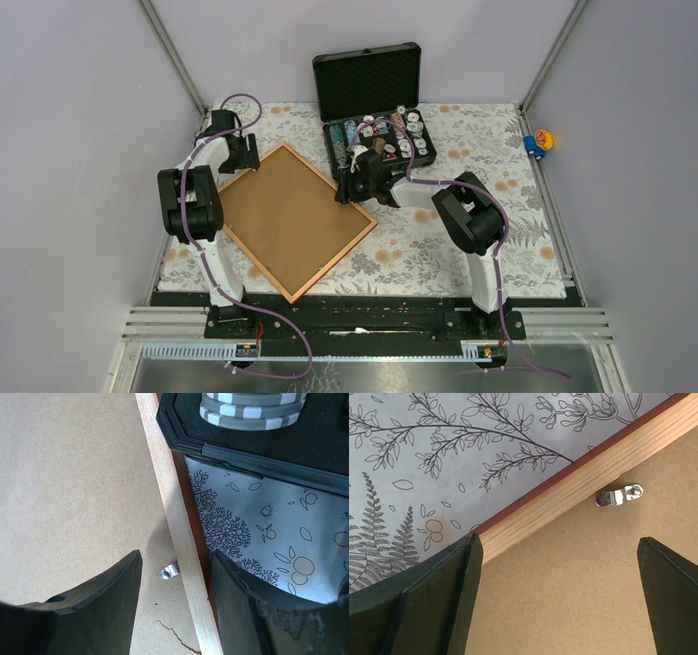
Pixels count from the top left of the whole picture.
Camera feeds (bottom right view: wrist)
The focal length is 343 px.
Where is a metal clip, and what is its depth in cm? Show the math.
Position in the image: (621, 495)
Edge pixels: (595, 502), (643, 490)
Span in the image = sqrt((643 - 595)**2 + (502 - 490)**2) = 49 px
Real span ~ 2.5 cm
Distance from the camera = focal length * real span / span in the image = 343 * 2.5 / 49 = 17.5 cm
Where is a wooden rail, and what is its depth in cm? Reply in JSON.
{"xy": [671, 423], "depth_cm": 14.9}
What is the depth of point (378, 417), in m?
0.165
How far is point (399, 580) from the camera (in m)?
0.094
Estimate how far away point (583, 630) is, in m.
0.199
